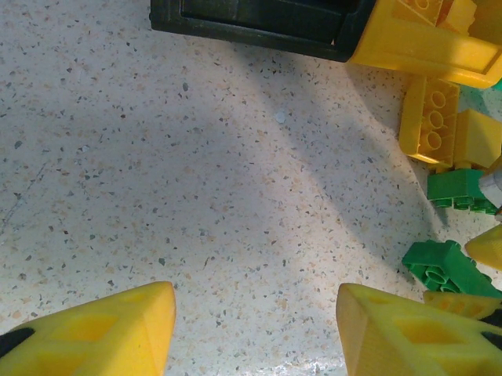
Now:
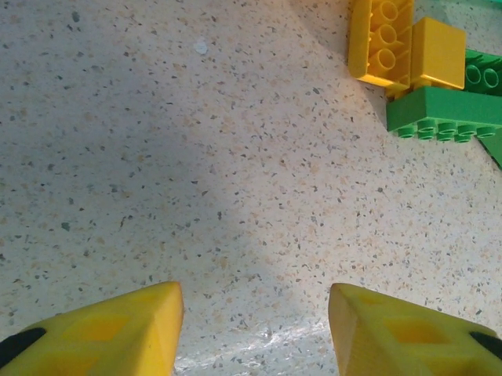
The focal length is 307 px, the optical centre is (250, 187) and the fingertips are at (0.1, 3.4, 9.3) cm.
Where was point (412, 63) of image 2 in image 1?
[456, 147]
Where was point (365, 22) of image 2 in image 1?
[418, 108]
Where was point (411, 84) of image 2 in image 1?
[453, 164]
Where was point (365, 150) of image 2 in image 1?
[408, 215]
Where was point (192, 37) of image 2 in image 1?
[274, 108]
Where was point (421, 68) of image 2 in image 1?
[464, 152]
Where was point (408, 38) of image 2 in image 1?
[452, 124]
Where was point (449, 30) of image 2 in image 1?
[488, 121]
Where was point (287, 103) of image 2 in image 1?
[345, 169]
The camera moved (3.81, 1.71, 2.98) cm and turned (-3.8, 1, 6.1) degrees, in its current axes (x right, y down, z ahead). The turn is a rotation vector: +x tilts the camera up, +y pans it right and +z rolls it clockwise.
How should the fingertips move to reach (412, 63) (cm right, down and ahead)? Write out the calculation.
Same point in image 1: (456, 147)
Lens distortion: small
With the camera's turn undone = (456, 147) rotated by (3.8, -1, -6.1) degrees = (444, 105)
Shift in y = 105 - 63 = 42 px
Pixels from centre = 105 - 187 = -82 px
Depth = (focal length × move down - pixels from centre × move ahead) / shift = (307 × 1.71 - (-82) × 2.98) / 42 = (524.97 - (-244.36)) / 42 = 769.33 / 42 = 18.3 cm
Right of the camera ≈ 9.8 cm
Down from the camera ≈ -7.5 cm
Offset = (right, down, depth) - fingertips = (9.8, -7.5, 18.3) - (0.1, 3.4, 9.3) = (9.7, -10.9, 9.0) cm
Would closing now pinch that exact spot? no
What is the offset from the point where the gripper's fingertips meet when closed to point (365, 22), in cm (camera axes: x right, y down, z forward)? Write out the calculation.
Same point in image 1: (418, 108)
Lens distortion: small
With the camera's turn undone = (418, 108) rotated by (3.8, -1, -6.1) degrees = (404, 69)
Shift in y = 69 - 22 = 47 px
Pixels from centre = 69 - 187 = -118 px
Depth = (focal length × move down - pixels from centre × move ahead) / shift = (307 × 1.71 - (-118) × 2.98) / 47 = (524.97 - (-351.64)) / 47 = 876.61 / 47 = 18.7 cm
Right of the camera ≈ 7.1 cm
Down from the camera ≈ -10.2 cm
Offset = (right, down, depth) - fingertips = (7.1, -10.2, 18.7) - (0.1, 3.4, 9.3) = (7.0, -13.6, 9.4) cm
Would closing now pinch that exact spot? no
